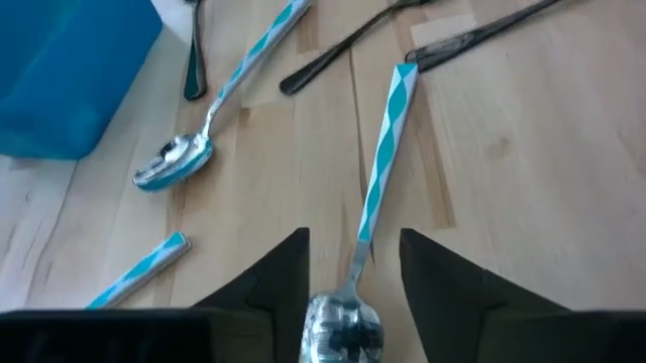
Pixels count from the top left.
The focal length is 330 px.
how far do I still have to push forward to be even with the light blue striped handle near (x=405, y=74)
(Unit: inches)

5

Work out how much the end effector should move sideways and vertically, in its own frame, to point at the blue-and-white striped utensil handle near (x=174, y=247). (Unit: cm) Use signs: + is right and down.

-10, 4

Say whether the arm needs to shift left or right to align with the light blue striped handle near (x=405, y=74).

right

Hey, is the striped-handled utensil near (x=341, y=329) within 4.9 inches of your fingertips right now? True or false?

True.

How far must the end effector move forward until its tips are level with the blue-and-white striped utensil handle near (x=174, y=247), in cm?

7

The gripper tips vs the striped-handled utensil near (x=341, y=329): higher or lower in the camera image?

Higher.

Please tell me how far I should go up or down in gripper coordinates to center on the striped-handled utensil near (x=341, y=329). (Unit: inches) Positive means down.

2

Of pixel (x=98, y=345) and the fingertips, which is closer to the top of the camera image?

The fingertips.

